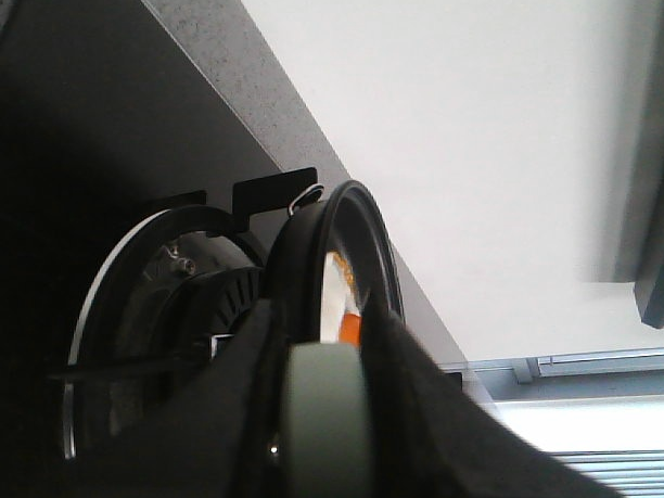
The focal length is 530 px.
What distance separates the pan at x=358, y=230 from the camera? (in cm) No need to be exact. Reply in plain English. Approximately 29 centimetres.
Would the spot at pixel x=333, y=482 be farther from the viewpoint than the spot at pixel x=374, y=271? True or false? False.
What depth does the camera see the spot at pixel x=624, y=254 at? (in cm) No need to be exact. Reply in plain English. 73 centimetres from the camera.
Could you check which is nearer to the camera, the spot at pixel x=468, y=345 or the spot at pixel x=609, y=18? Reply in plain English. It's the spot at pixel x=609, y=18.
